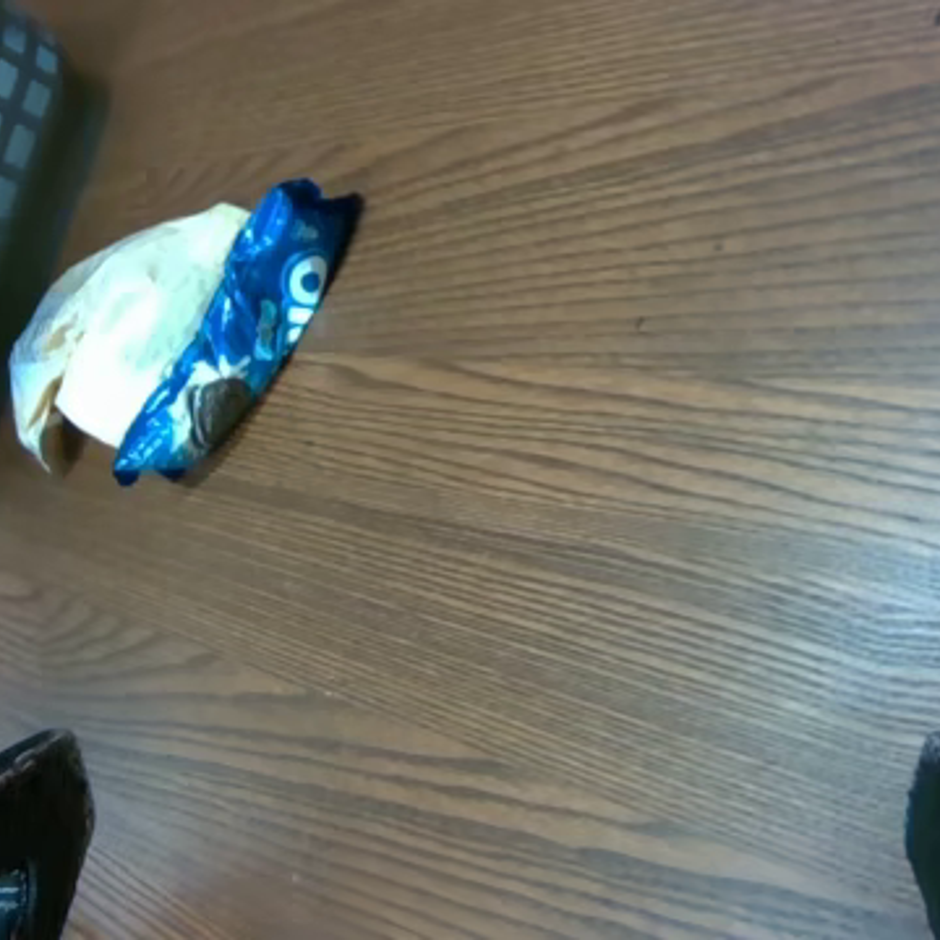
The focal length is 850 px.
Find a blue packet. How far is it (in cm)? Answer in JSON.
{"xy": [288, 244], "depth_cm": 42.0}
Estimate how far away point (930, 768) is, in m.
0.09
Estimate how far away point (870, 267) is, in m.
0.30
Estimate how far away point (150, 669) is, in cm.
47.0
